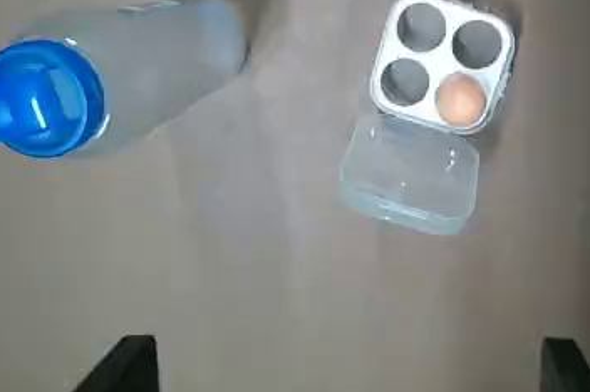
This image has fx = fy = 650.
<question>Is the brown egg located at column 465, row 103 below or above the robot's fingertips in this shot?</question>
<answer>Above.</answer>
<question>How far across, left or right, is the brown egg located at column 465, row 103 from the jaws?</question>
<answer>6.3 cm to the right.</answer>
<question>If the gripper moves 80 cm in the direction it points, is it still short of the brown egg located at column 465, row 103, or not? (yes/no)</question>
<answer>No.</answer>
